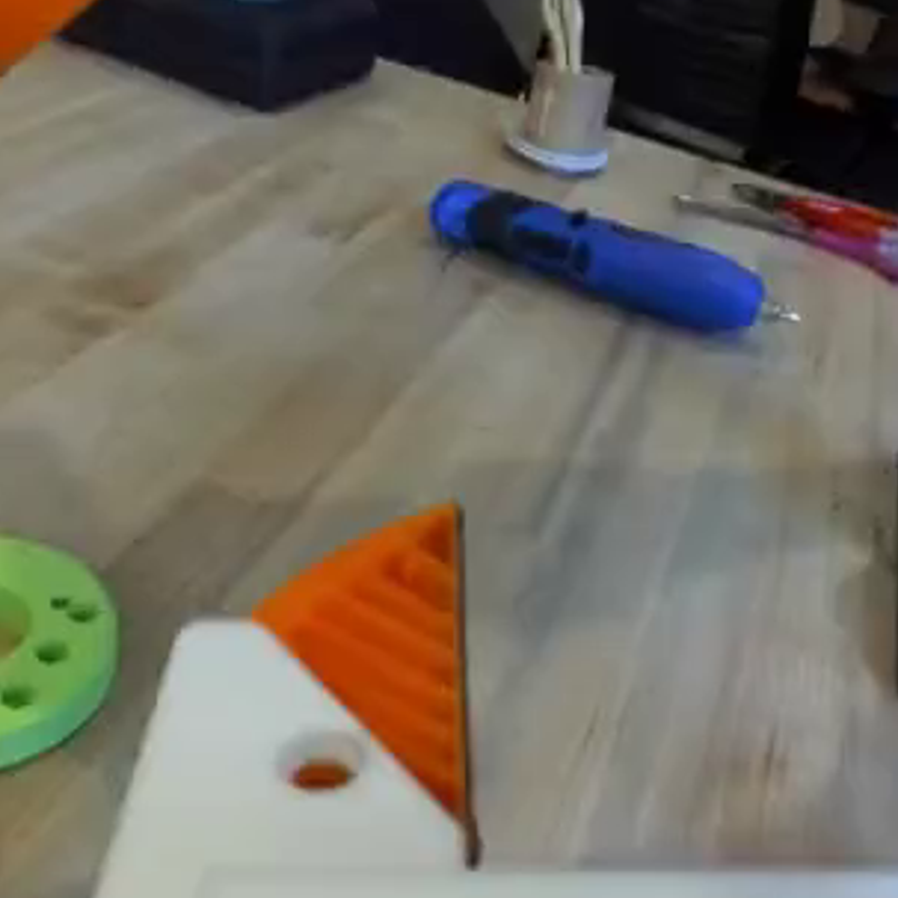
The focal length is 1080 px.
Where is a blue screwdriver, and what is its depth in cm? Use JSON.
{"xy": [653, 274], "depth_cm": 61.8}
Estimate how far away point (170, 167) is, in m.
0.69
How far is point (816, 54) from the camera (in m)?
1.89
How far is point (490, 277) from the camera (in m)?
0.65
